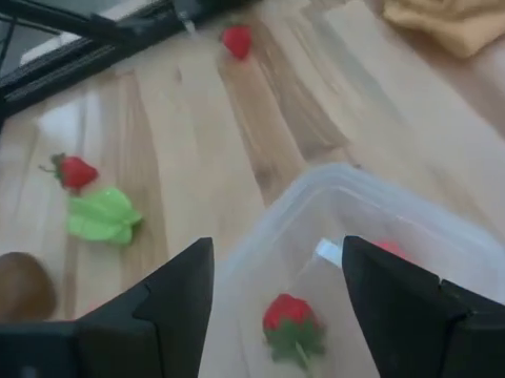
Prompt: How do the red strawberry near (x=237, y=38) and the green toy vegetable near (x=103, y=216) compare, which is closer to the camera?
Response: the green toy vegetable

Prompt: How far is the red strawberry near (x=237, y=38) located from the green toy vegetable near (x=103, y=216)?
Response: 0.241m

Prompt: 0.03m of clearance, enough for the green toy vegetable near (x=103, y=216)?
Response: nope

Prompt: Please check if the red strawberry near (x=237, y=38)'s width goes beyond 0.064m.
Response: nope

